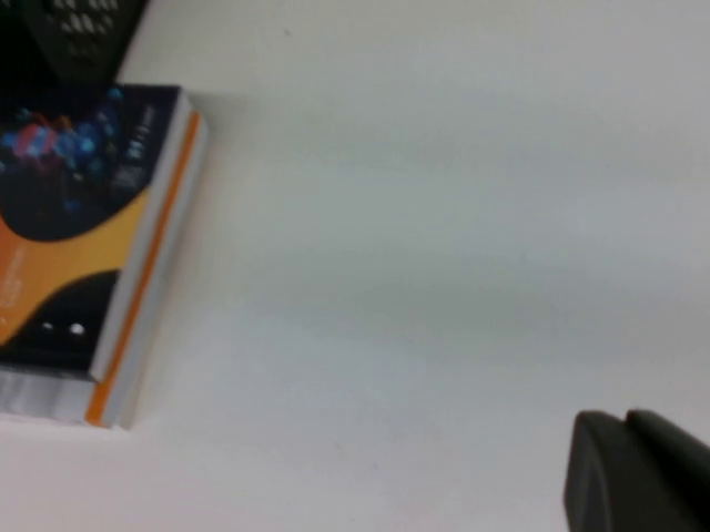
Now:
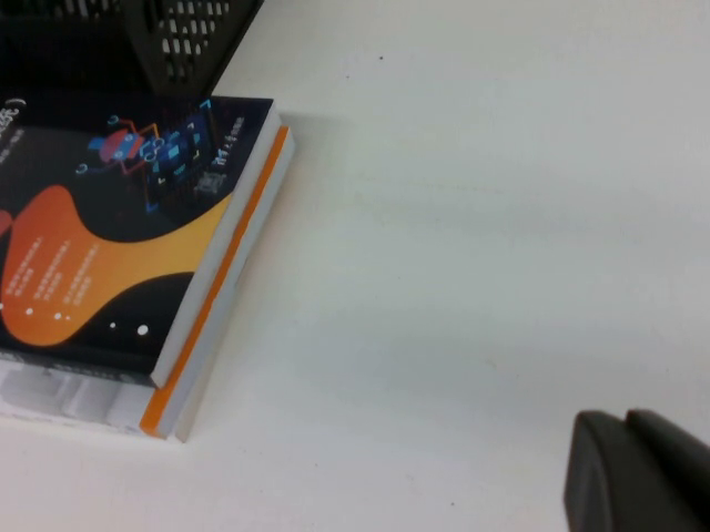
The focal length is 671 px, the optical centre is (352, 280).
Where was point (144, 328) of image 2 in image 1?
[78, 326]
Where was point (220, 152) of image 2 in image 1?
[133, 143]
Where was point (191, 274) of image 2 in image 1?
[117, 271]
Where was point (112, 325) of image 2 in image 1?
[46, 325]
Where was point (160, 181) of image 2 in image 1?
[76, 176]
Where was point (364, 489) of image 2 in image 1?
[298, 454]
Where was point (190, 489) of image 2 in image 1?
[138, 469]
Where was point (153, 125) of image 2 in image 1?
[63, 117]
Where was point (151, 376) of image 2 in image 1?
[89, 372]
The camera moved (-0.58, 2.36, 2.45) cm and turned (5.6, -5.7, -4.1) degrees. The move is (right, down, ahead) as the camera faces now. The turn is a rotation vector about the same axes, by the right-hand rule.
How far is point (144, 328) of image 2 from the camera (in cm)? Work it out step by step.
Same point in image 1: (78, 326)
Lens distortion: small
Corrected for the turn = (78, 326) rotated by (-5.6, 5.7, 4.1) degrees = (146, 373)
Disparity in y = 373 − 328 = 45 px
Pixels from centre = 373 − 280 = 93 px
Depth = (focal length × move down − pixels from centre × move ahead) ÷ disparity = (671 × 2.36 − 93 × 2.45) ÷ 45 = (1583.56 − 227.85) ÷ 45 = 1355.71 ÷ 45 = 30.1 cm
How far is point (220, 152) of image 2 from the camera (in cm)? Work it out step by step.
Same point in image 1: (133, 143)
Lens distortion: small
Corrected for the turn = (133, 143) rotated by (-5.6, 5.7, 4.1) degrees = (215, 201)
Disparity in y = 201 − 152 = 49 px
Pixels from centre = 201 − 280 = -79 px
Depth = (focal length × move down − pixels from centre × move ahead) ÷ disparity = (671 × 2.36 − (-79) × 2.45) ÷ 49 = (1583.56 − (-193.55)) ÷ 49 = 1777.11 ÷ 49 = 36.3 cm
